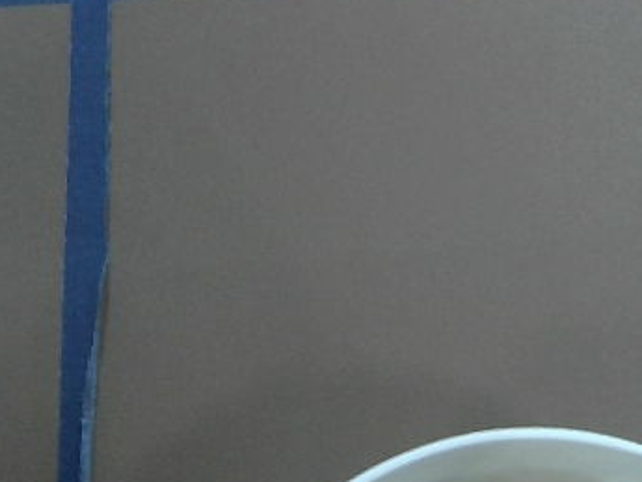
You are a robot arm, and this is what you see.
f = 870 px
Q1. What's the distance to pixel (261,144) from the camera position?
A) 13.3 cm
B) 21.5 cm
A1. B

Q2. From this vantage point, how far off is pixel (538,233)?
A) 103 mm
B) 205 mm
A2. B

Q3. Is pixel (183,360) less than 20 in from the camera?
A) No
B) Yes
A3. B

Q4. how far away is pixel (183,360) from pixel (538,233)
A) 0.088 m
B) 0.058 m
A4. A

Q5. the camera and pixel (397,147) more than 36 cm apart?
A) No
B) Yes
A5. A

